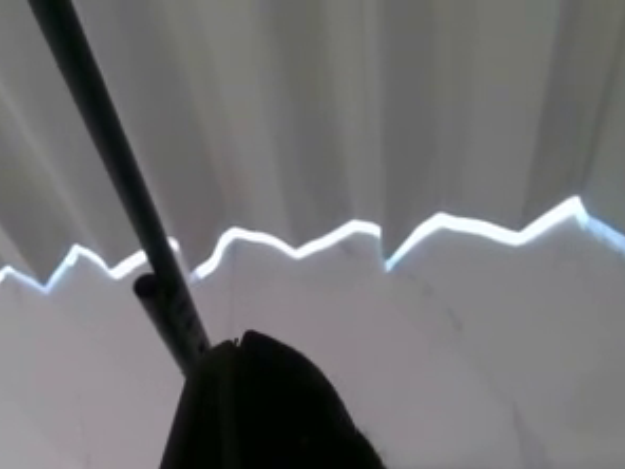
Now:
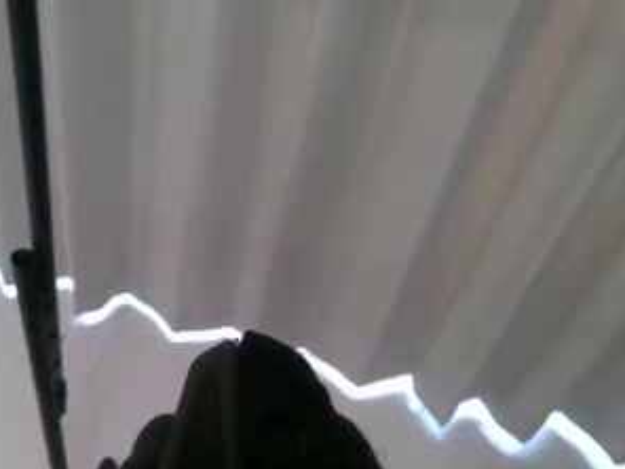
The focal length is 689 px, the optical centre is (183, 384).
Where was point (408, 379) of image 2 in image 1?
[575, 201]
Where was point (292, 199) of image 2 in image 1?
[383, 60]
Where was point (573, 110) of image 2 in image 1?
out of view
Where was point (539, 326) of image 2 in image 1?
out of view
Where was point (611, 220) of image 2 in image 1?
out of view
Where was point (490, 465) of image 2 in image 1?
out of view
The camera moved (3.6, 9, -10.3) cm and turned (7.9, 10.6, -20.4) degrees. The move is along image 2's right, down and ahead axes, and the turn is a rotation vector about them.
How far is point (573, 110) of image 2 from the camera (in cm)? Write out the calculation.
Match in image 1: out of view, so can't triangulate
Depth by eye ≈ 97.2 cm
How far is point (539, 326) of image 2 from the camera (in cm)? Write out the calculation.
Match in image 1: out of view, so can't triangulate
Depth by eye ≈ 127.5 cm
